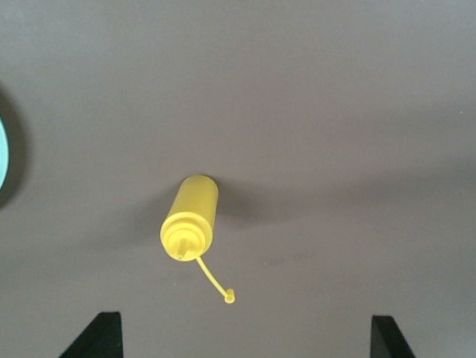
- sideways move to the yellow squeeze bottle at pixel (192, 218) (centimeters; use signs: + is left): 6.8
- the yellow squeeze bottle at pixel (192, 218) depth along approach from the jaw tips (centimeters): 24.0
